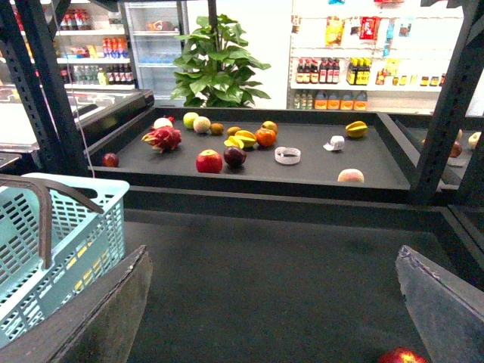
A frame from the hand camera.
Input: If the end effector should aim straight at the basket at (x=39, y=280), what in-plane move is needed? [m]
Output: 0.278 m left and 0.238 m down
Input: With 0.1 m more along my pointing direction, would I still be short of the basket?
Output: yes
